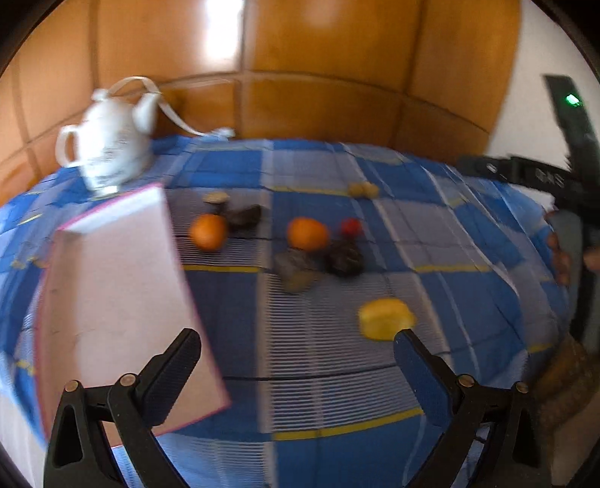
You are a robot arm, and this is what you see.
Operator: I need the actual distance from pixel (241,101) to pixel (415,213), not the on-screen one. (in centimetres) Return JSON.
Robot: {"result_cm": 43.4}
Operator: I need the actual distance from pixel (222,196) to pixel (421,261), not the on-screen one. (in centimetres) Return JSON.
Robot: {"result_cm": 27.0}
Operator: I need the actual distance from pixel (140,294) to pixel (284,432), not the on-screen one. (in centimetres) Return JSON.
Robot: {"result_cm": 18.2}
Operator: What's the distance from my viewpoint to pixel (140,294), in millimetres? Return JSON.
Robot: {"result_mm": 187}
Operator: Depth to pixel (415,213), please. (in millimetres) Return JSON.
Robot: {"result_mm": 355}
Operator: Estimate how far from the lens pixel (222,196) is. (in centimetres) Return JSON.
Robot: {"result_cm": 28.2}
